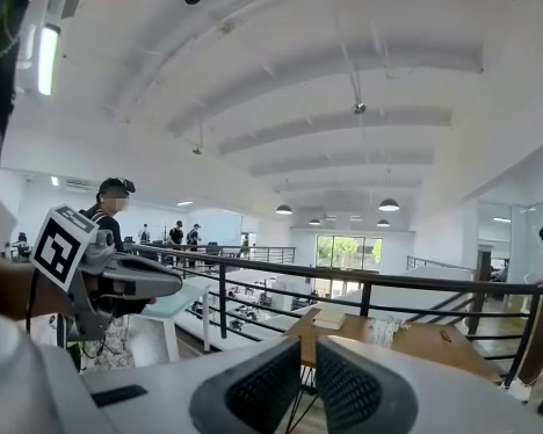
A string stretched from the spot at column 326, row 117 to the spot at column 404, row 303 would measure 3.73 metres.
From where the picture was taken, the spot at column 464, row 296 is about 1.35 metres away.
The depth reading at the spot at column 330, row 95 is 2.78 metres.
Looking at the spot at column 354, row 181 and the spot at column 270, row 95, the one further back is the spot at column 354, row 181.
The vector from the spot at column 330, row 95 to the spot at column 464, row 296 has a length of 3.90 metres.
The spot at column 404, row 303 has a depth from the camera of 1.80 metres.
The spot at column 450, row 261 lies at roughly 2.45 metres from the camera.
